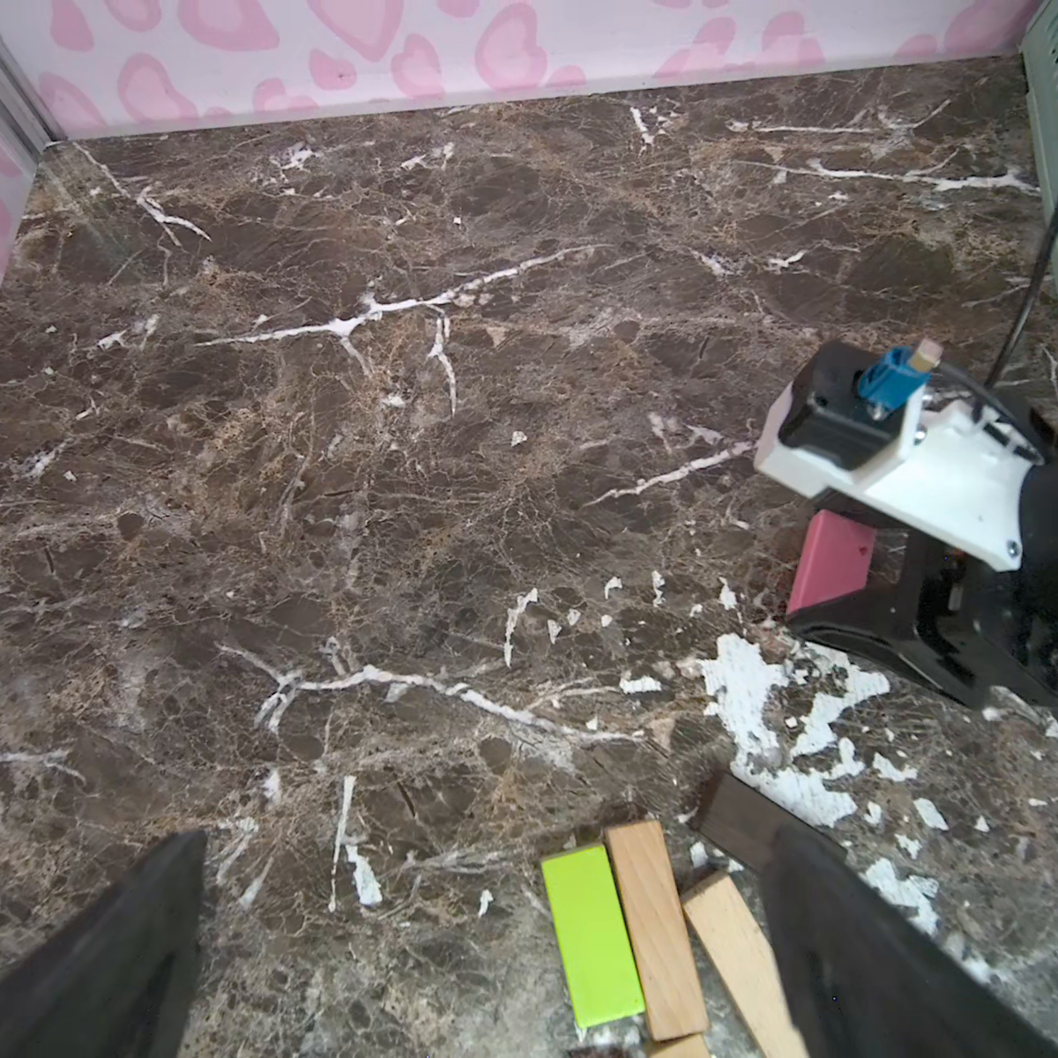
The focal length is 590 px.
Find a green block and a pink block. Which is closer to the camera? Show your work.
Green block: at (604, 986), depth ~ 25.0 cm
Pink block: at (833, 567), depth ~ 29.7 cm
Compare the depths: 25.0 < 29.7
Answer: green block
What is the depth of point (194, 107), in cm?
50.7
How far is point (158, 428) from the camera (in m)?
0.381
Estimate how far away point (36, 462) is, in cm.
37.6
